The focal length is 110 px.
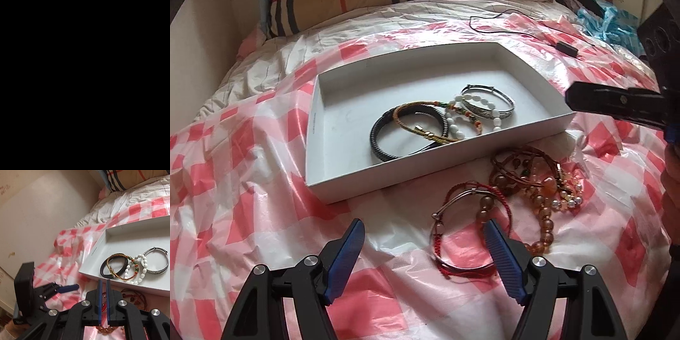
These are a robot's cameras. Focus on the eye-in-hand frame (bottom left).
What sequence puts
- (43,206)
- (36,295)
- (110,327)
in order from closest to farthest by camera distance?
(110,327) < (36,295) < (43,206)

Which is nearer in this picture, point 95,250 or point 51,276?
point 95,250

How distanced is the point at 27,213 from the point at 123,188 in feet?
2.703

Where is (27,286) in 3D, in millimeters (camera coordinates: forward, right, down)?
(137, -90, 46)

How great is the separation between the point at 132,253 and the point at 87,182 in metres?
1.134

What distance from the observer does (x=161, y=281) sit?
0.144 m

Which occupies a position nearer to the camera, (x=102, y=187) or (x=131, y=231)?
(x=131, y=231)

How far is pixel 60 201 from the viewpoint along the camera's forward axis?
865 mm

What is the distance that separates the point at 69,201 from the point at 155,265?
96.2cm

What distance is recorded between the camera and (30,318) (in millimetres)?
145

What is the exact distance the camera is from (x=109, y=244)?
350 millimetres

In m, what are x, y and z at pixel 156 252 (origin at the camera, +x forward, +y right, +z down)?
(0.187, 0.151, -0.006)

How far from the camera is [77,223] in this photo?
0.765 meters

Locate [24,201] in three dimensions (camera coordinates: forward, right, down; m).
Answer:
(0.706, -0.536, -0.441)

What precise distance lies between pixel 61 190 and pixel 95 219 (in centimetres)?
51.4

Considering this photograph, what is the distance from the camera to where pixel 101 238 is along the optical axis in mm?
359

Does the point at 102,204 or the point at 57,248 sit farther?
the point at 102,204

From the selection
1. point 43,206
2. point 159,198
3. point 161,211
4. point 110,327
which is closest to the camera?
point 110,327

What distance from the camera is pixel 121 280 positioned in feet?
0.693

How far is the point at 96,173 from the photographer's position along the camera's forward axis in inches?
37.33

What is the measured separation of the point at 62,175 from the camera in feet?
2.800

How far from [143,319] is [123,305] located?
0.066 ft

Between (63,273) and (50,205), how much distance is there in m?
0.679
